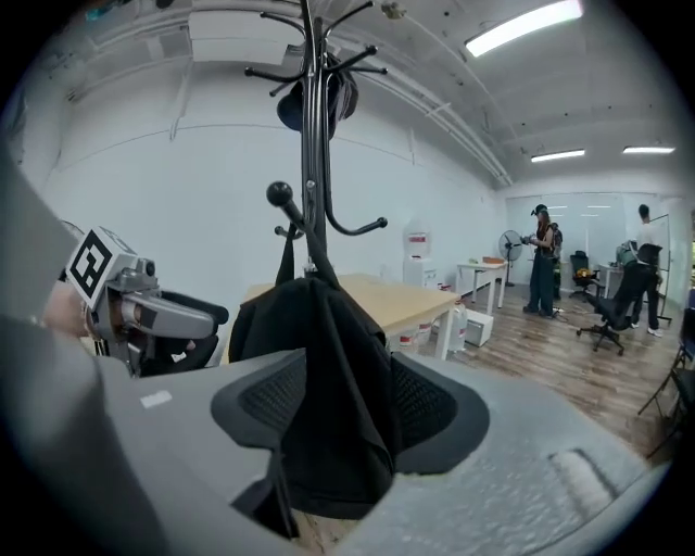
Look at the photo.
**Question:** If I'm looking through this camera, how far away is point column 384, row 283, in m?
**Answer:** 1.06 metres

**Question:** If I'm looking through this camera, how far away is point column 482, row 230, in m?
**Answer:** 2.87 metres

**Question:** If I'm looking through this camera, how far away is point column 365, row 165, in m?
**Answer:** 1.51 metres

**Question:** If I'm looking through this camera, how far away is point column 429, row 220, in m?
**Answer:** 2.01 metres

